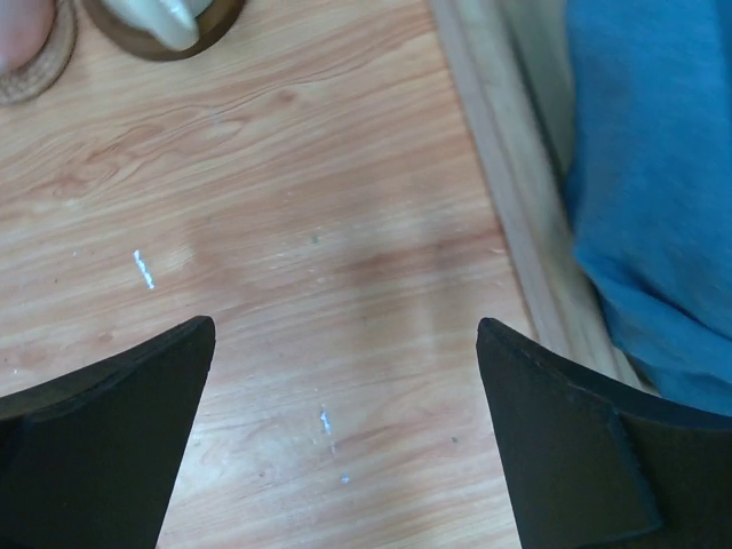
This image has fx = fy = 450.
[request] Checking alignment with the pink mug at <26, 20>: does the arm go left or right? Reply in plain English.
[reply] From the hand's current position, the pink mug at <26, 20> is to the left.
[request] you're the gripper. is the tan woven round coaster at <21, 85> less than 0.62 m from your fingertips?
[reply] Yep.
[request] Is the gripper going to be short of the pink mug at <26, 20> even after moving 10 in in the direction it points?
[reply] Nope.
